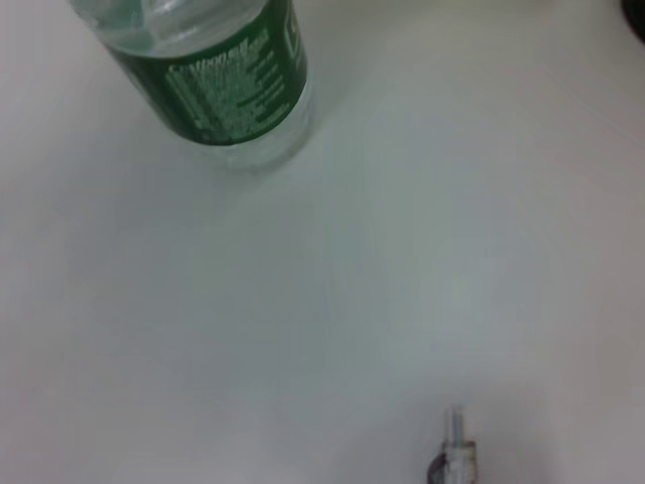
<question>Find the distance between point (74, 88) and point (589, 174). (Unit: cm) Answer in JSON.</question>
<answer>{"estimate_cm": 20.8}</answer>
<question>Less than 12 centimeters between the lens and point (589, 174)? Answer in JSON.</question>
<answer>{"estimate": false}</answer>
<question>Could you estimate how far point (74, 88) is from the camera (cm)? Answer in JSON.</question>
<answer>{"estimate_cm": 25.8}</answer>
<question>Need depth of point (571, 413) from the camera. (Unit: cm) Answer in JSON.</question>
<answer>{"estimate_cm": 20.1}</answer>
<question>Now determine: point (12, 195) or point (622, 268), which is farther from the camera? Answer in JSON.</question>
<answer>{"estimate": "point (12, 195)"}</answer>
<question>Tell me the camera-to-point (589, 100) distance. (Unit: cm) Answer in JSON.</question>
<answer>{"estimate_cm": 23.3}</answer>
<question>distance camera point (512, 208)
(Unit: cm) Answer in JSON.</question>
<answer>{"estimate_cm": 22.3}</answer>
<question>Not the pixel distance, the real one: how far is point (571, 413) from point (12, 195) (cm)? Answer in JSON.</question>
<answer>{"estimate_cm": 22.3}</answer>
